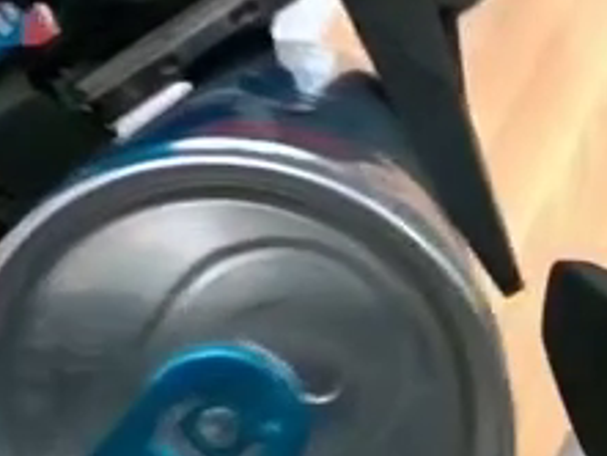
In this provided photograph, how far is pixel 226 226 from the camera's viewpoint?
0.086 metres

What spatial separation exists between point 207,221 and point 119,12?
10.8 cm

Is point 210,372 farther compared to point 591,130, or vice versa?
point 591,130

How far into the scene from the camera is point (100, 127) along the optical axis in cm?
18.4

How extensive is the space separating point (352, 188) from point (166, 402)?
0.027 meters

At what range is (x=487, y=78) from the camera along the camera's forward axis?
45.9 centimetres

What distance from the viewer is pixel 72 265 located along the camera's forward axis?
0.288 feet

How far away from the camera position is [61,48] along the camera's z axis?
182 millimetres

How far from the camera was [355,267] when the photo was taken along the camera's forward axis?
86 millimetres

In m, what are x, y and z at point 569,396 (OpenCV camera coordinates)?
(0.029, 0.019, 0.107)

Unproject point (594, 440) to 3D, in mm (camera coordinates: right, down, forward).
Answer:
(31, 23, 103)

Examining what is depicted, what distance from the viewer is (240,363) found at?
83 mm

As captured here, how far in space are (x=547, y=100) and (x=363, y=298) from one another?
14.87 inches

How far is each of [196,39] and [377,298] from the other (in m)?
0.116

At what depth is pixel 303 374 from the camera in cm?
8.6

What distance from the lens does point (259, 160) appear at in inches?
3.33

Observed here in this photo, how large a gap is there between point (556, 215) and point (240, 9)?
0.258 metres

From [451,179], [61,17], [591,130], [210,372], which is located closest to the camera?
[210,372]

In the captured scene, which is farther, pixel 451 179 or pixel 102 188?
pixel 451 179

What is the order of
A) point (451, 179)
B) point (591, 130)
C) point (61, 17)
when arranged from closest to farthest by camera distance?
point (451, 179) < point (61, 17) < point (591, 130)

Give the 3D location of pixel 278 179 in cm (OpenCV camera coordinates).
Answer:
(-0.3, -0.5, 8.5)
